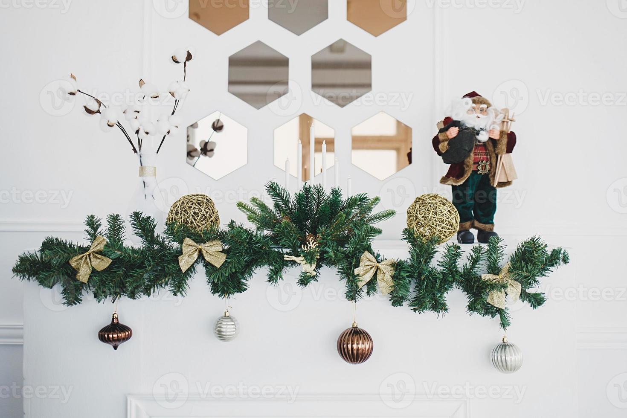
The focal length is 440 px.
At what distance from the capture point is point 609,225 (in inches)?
55.7

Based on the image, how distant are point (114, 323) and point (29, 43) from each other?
104 centimetres

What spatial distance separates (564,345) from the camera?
36.7 inches

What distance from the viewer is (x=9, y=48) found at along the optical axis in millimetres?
1405

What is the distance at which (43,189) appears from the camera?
1.39 meters

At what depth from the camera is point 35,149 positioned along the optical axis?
1.39 metres

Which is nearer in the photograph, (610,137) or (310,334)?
(310,334)

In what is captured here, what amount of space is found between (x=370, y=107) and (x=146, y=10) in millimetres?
775

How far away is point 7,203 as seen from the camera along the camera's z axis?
1.38 meters

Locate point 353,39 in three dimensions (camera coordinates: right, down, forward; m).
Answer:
(0.13, -0.55, 1.44)

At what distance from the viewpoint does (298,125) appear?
1429mm

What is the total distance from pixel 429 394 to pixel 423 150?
2.53ft

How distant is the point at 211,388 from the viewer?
3.04 ft

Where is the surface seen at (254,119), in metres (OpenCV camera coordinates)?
(-0.19, -0.29, 1.42)

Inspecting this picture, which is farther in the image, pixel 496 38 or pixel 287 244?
pixel 496 38

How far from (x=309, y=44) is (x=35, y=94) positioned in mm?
883

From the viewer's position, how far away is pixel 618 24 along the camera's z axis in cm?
145

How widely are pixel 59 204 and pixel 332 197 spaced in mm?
976

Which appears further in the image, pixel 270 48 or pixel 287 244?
pixel 270 48

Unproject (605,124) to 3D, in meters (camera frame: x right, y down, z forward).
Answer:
(0.94, -0.27, 1.43)

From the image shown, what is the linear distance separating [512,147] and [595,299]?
2.04 feet
